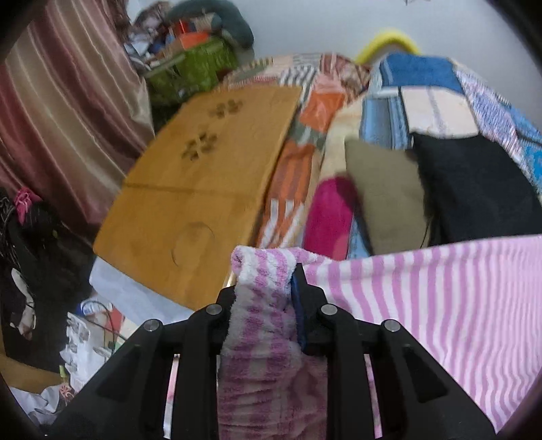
Not the pixel distance, the real one: how far is the surface at (109, 212) from the surface at (161, 160)? About 0.157 metres apart.
Not the pixel distance, the real one: how far is the surface at (446, 192) from the surface at (272, 43)? About 1.352 metres apart.
Not the pixel distance, the real one: how far is the surface at (107, 149) from the surface at (157, 286)? About 1.094 metres apart.
Tell me whether the surface at (107, 149) is closer to the camera than the surface at (167, 96). Yep.
